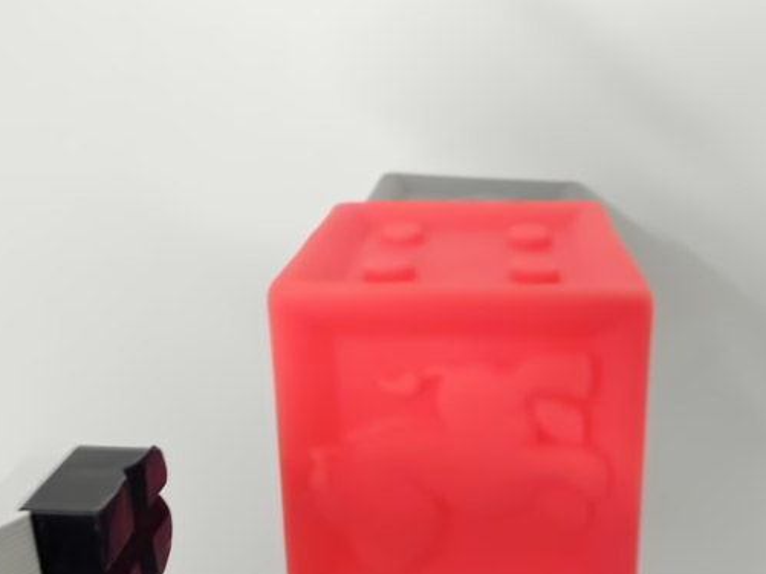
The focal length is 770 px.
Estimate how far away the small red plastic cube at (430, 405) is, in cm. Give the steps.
Actual span ≈ 5.2 cm
Opposite edges: (279, 405), (644, 405)
Span in pixels = 644 − 279 = 365 px
Distance = focal length × actual span / span in pixels = 770 × 5.2 / 365 = 11.0 cm
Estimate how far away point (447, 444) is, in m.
0.11
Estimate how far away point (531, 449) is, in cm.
11.3
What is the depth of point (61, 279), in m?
0.22
